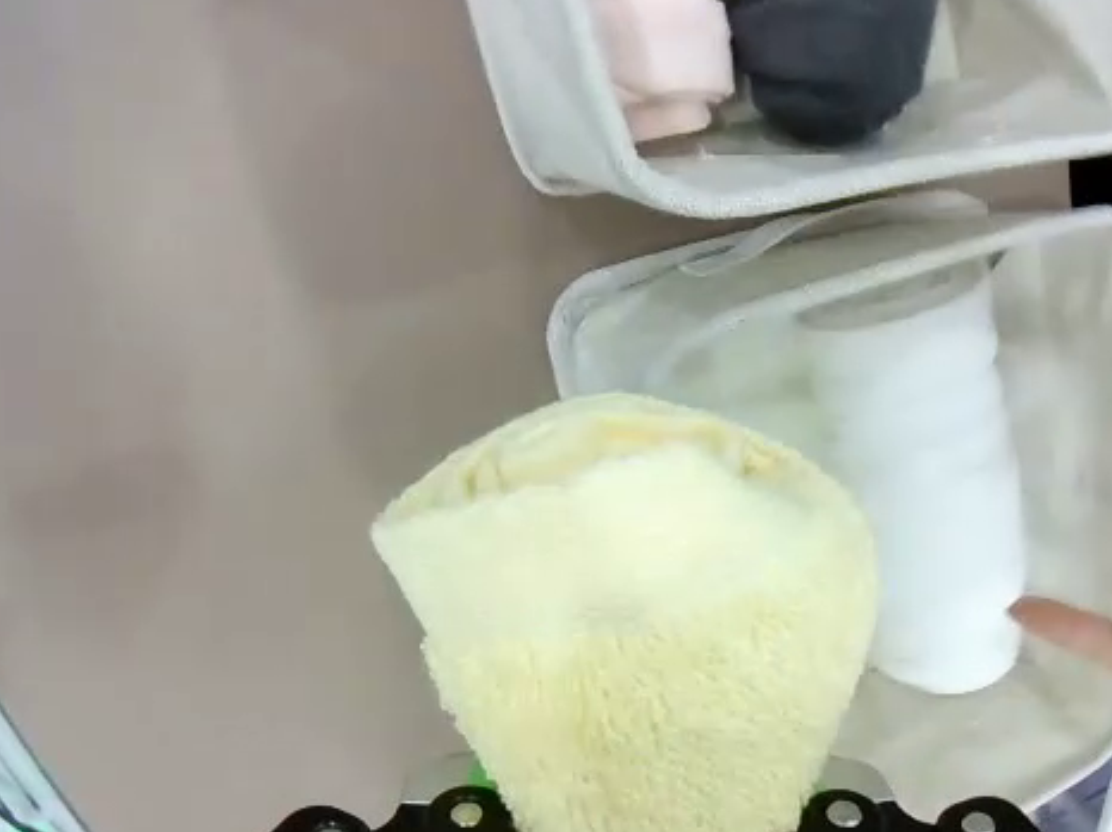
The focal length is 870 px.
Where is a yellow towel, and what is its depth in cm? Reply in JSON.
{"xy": [640, 585], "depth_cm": 10.4}
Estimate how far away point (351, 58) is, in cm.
28.6
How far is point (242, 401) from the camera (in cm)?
32.1
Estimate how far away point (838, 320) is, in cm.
33.0
